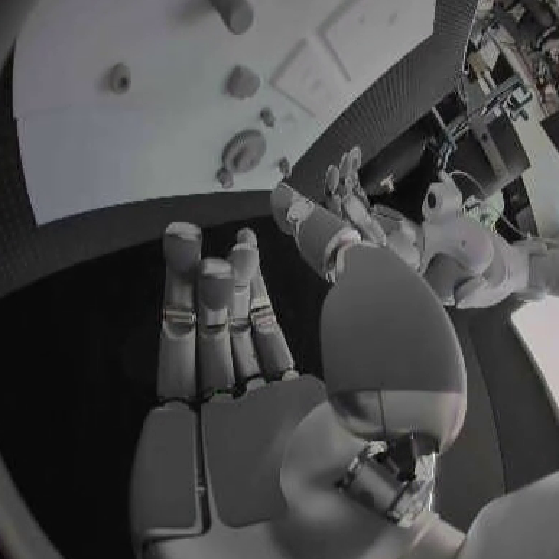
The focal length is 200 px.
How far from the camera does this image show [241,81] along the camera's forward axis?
144 mm

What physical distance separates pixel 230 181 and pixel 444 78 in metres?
0.57

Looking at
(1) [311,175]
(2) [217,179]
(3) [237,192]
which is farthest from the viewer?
(1) [311,175]

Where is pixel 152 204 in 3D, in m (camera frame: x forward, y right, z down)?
(0.219, -0.169, -0.076)

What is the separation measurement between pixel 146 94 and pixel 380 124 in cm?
50.0

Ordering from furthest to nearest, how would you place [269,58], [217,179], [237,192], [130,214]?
[237,192] → [217,179] → [130,214] → [269,58]

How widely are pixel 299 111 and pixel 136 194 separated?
8.88 inches

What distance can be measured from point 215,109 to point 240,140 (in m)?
0.06

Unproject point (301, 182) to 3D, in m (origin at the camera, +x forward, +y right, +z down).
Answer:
(0.468, 0.053, -0.198)

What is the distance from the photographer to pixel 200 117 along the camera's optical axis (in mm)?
157

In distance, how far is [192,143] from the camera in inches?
7.09

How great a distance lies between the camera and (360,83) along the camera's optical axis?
0.21 meters

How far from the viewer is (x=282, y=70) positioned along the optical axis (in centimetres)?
15.0

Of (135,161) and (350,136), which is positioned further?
(350,136)

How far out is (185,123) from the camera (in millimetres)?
152

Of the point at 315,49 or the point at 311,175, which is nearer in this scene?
the point at 315,49

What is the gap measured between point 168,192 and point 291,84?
181mm

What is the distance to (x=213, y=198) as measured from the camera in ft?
1.00

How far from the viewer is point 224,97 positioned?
0.15 meters

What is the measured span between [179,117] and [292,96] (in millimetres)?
128

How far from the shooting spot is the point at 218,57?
0.11 meters

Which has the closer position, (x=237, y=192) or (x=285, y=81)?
(x=285, y=81)

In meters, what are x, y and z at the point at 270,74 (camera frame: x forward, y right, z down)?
(0.153, -0.013, -0.165)
